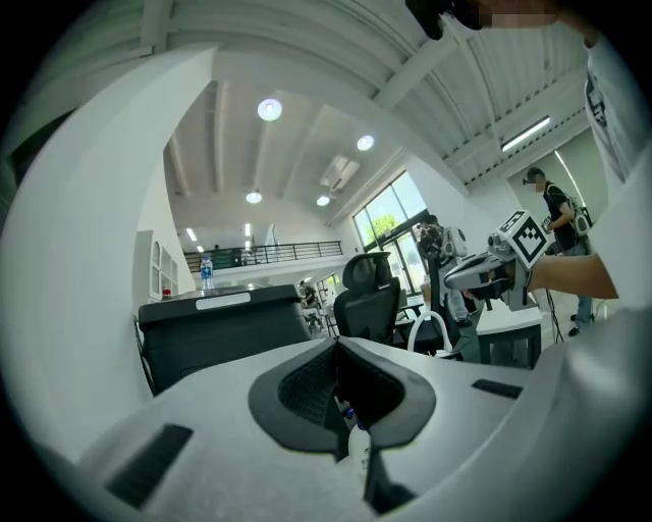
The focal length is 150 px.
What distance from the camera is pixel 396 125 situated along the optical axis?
4.536 feet

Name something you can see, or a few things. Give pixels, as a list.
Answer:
- bottle (360, 442)

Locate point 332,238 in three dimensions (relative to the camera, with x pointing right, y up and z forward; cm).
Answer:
(17.0, 110.8, 718.2)

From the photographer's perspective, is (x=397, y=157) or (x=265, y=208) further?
(x=265, y=208)

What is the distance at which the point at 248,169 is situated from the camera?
432.7 centimetres

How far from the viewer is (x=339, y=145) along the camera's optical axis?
13.330ft

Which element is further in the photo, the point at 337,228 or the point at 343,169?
the point at 337,228

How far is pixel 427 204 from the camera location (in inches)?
158.11

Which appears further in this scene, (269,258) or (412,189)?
(269,258)

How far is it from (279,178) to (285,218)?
5.189 feet

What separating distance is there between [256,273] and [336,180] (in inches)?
174.40

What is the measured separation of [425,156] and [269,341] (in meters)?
2.74

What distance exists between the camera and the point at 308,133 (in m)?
3.58

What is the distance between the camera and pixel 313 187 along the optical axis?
5532mm

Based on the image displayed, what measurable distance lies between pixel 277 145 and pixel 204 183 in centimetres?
286.6

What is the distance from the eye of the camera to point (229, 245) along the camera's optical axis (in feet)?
16.63

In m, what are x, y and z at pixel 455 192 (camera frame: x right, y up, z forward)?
(3.411, 1.871, 3.253)

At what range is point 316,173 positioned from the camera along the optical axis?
4986mm
